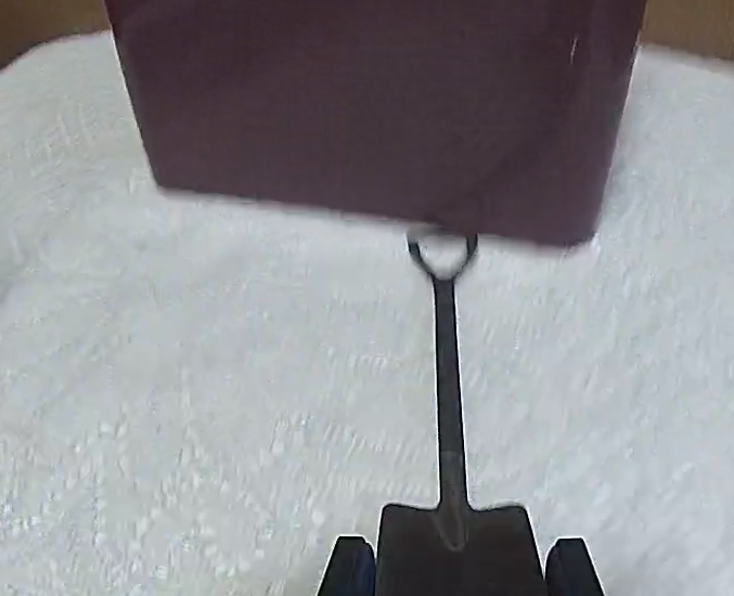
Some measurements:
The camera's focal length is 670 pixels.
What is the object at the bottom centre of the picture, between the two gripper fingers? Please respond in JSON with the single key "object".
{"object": "small shovel-shaped utensil"}
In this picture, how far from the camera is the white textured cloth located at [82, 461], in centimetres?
I'd say 17.1 centimetres.
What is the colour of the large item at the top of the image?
Dark purple or maroon
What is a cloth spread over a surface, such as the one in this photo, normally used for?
It is normally used to cover and protect a surface.
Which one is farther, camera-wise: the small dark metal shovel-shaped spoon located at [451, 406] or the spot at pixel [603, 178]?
I'd go with the spot at pixel [603, 178].
